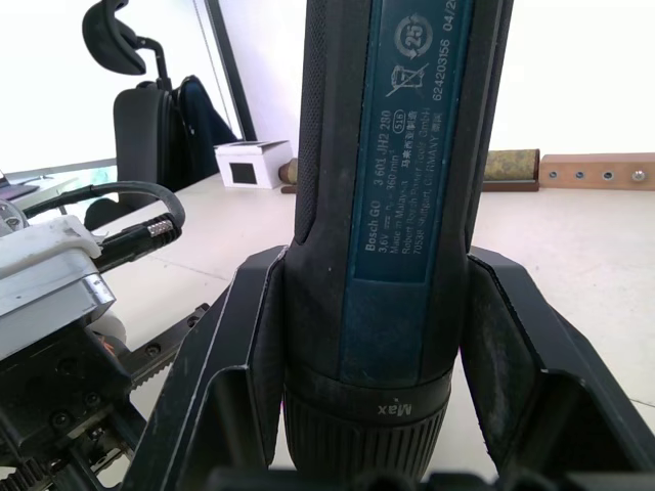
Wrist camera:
[request] Guess how far the spot at (284,154) is from the lens.
[reply] It's about 74.1cm away.
[request] Guess how far the spot at (26,291) is from the lens.
[reply] It's about 8.8cm away.
[request] Guess how far the spot at (413,244) is from the lens.
[reply] It's about 6.9cm away.
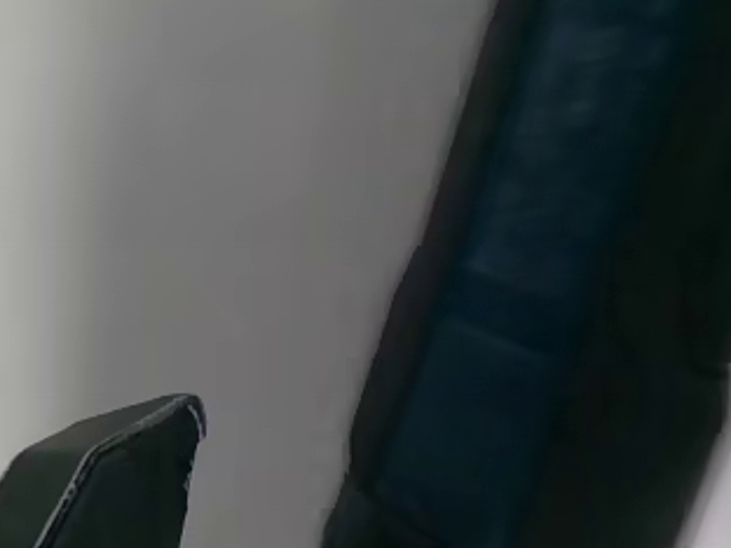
[request] Guess how far the spot at (483,495) is from the lens.
[reply] It's about 8.7cm away.
[request] Guess how far the spot at (575,516) is from the lens.
[reply] It's about 8.5cm away.
[request] Guess how far the spot at (137,411) is from the lens.
[reply] It's about 10.1cm away.
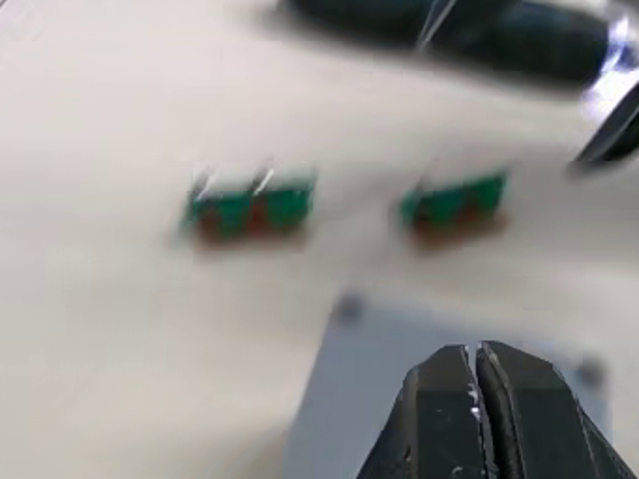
[request] Guess how far the spot at (398,257) is from the lens.
[reply] It's about 27.0cm away.
[request] Guess how far the spot at (381,217) is from the lens.
[reply] It's about 28.3cm away.
[request] Guess how far the spot at (452,433) is from the lens.
[reply] It's about 6.7cm away.
